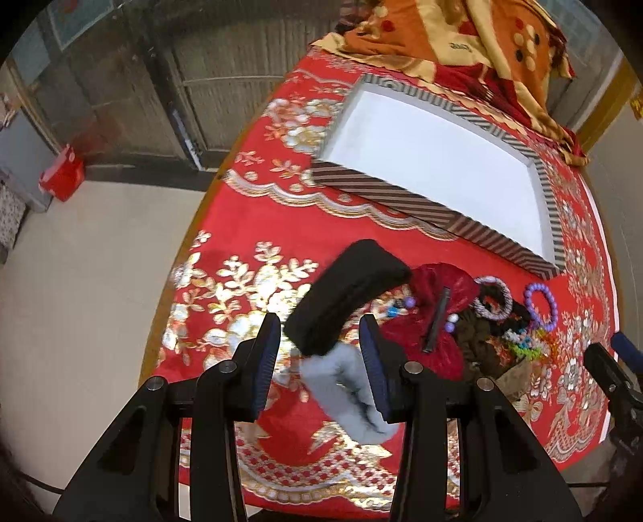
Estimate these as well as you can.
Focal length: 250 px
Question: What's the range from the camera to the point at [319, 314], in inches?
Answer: 6.4in

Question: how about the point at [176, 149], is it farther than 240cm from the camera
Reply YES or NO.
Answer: NO

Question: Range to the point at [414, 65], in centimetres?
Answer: 35.4cm

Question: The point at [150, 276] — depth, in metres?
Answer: 1.040m

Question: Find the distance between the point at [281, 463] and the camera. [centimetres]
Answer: 15.5cm

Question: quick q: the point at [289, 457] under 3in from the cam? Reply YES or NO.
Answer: NO

